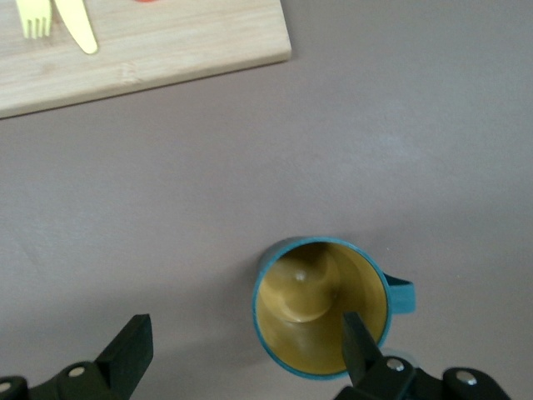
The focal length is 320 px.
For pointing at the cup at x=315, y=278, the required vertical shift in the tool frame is down.
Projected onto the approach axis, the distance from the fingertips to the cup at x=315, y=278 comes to 11.2cm.
